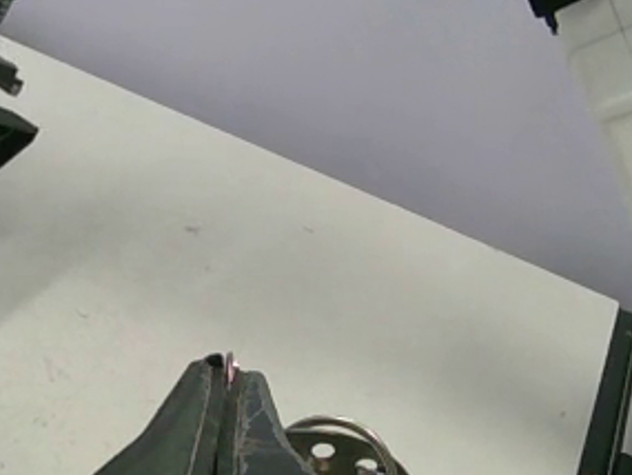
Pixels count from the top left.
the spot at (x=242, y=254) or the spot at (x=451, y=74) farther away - the spot at (x=451, y=74)
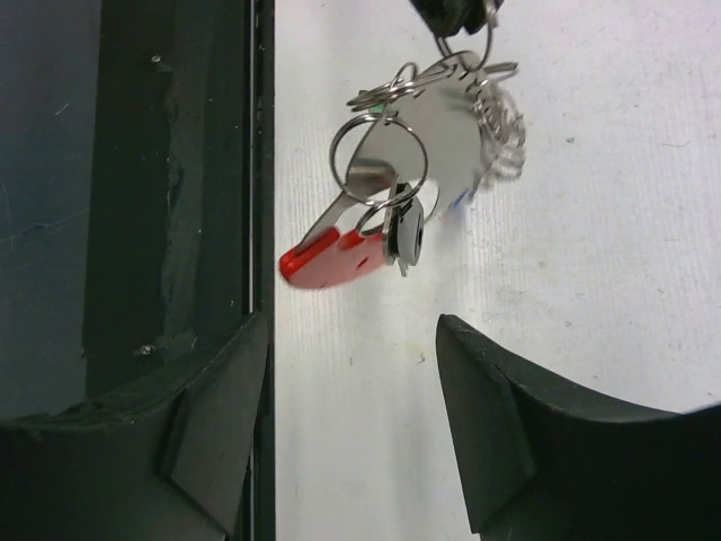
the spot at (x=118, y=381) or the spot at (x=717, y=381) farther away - the spot at (x=118, y=381)
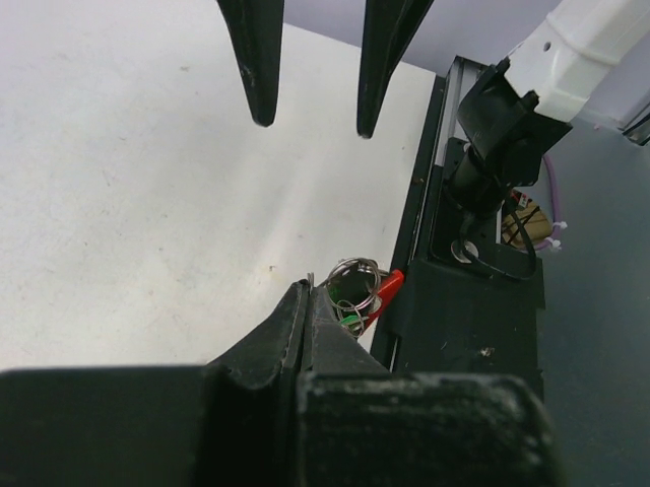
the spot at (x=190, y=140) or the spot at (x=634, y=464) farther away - the spot at (x=190, y=140)
